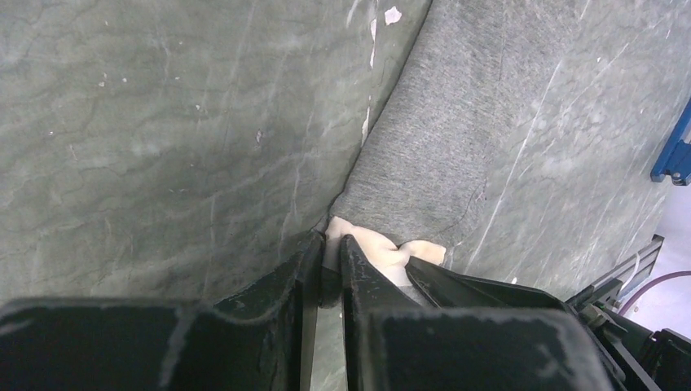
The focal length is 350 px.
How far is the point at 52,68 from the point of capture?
0.291 ft

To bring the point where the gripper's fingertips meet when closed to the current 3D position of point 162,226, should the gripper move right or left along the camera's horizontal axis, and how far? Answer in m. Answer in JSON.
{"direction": "left", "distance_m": 0.055}

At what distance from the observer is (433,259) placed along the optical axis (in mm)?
207

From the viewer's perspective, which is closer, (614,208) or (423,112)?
(423,112)

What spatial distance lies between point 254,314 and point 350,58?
0.105 metres

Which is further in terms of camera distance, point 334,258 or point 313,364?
point 313,364

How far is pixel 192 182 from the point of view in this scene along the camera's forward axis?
118 millimetres

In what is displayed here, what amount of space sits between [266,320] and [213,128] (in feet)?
0.247

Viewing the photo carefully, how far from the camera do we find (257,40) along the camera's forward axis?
0.115 meters

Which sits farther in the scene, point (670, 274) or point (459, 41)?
point (670, 274)

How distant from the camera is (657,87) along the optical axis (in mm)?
340

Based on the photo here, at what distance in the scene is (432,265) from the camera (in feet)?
0.615

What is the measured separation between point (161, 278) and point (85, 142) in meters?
0.051

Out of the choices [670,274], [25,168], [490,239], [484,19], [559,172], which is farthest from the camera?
[670,274]

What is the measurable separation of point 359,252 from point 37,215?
9.6cm

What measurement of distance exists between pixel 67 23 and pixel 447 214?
0.580ft

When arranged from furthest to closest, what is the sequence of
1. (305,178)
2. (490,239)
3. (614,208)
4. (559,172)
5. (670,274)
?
(670,274) → (614,208) → (559,172) → (490,239) → (305,178)

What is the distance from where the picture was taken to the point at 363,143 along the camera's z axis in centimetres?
15.5

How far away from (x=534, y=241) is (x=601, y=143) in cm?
11.1

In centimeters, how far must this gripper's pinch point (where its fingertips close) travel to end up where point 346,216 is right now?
1.6

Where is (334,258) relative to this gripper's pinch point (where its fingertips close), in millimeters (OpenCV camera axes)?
(2, 10, 12)

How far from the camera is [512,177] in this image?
0.239 m

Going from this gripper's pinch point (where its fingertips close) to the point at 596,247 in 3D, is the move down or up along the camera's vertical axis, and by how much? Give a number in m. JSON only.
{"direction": "down", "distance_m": 0.039}

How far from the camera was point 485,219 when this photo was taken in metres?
0.235

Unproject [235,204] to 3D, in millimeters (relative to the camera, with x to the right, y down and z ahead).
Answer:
(-40, 3, 130)

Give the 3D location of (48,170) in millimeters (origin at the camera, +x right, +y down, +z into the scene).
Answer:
(-81, -7, 95)

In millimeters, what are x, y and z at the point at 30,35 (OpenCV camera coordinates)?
(-76, -39, 85)
